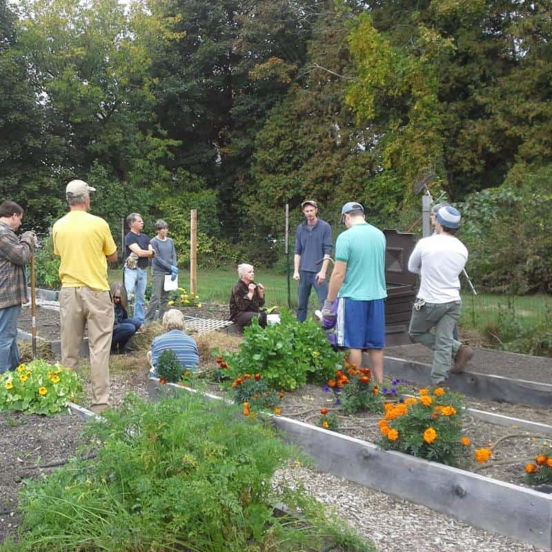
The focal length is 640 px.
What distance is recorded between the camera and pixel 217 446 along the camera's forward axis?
278 cm

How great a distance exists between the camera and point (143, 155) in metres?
29.1

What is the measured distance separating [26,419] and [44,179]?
22.3m

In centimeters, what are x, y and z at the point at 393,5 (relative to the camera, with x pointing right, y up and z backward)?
(431, 992, -2345)

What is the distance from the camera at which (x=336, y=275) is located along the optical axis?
564 centimetres

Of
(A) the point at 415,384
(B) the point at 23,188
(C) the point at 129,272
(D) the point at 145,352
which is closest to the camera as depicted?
(A) the point at 415,384

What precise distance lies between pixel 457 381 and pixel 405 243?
243 cm

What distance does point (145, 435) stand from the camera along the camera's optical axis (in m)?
2.93

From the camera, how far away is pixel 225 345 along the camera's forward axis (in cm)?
770

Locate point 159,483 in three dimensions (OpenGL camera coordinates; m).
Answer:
(-0.49, -0.87, -2.68)

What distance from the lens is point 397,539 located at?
10.8ft

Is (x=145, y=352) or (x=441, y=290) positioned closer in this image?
(x=441, y=290)

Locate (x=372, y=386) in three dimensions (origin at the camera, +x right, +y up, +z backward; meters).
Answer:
(0.76, -0.88, -5.09)

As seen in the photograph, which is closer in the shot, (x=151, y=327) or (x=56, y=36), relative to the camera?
(x=151, y=327)

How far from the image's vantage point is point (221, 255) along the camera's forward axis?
2527 centimetres

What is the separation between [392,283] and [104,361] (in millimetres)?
4280

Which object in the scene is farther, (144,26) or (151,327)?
(144,26)

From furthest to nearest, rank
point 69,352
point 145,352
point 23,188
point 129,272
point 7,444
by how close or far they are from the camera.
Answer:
point 23,188
point 129,272
point 145,352
point 69,352
point 7,444

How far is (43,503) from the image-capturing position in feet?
8.80

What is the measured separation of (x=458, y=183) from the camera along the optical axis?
74.0 feet

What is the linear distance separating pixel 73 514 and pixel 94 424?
623mm

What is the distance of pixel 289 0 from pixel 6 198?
45.3ft

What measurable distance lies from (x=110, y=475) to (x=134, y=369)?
13.9 ft
